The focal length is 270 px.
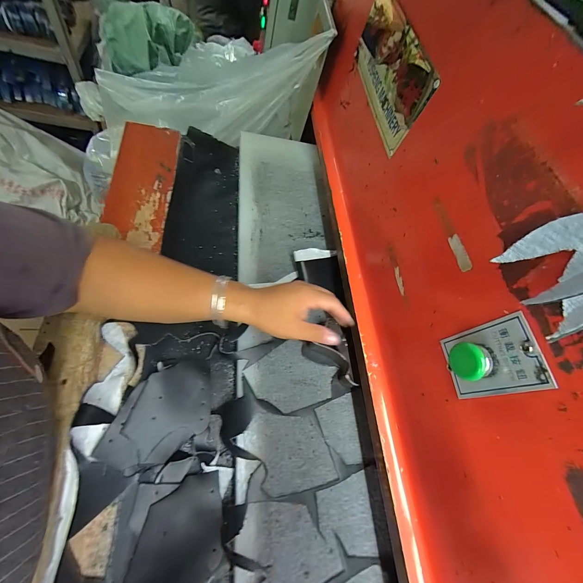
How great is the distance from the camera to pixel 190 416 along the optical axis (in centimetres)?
39.7

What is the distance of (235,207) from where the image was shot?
59.2 cm

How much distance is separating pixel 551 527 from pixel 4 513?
0.389 m

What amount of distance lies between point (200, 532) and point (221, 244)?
1.466ft

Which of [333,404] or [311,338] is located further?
[333,404]

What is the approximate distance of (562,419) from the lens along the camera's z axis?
196 millimetres

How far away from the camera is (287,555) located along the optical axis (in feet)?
1.127

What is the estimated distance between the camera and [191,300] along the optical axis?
33.1 centimetres

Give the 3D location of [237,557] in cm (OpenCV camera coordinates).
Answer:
(-6.5, 31.9, 32.9)

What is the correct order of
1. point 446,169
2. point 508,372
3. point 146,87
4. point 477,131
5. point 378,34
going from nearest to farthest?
point 508,372 → point 477,131 → point 446,169 → point 378,34 → point 146,87

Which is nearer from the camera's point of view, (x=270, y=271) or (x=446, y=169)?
(x=446, y=169)

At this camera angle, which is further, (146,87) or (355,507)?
(146,87)

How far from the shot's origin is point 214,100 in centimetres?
61.6

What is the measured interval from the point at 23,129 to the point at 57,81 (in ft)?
0.789

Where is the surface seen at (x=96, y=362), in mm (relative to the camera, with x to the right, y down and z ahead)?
(-270, 98, 379)

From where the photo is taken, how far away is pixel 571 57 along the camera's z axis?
0.659 ft

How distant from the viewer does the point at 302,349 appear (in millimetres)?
461

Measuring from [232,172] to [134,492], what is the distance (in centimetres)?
59.5

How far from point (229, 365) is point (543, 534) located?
38.6cm

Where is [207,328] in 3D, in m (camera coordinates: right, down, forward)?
(-0.141, 0.063, 0.461)

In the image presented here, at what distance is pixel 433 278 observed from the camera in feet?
1.125

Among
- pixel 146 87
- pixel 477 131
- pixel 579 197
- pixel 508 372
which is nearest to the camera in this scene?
pixel 579 197

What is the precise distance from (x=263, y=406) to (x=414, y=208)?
34.4cm
